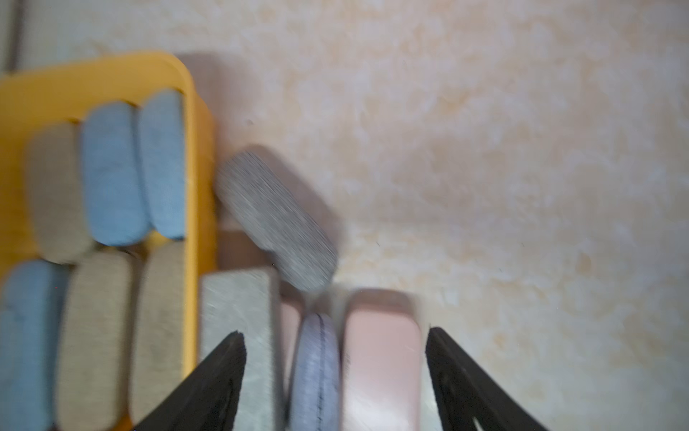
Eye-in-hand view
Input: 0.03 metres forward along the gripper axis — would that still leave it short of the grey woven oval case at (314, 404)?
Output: yes
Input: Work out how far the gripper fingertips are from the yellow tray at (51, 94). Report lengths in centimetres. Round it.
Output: roughly 40 centimetres
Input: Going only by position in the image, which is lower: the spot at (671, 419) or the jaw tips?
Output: the spot at (671, 419)
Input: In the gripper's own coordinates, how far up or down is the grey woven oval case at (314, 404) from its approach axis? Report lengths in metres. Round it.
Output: 0.12 metres down
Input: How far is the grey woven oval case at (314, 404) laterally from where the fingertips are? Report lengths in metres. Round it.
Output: 0.02 metres left
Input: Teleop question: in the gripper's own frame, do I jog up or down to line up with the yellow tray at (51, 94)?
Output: up
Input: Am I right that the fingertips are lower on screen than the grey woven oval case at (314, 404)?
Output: no
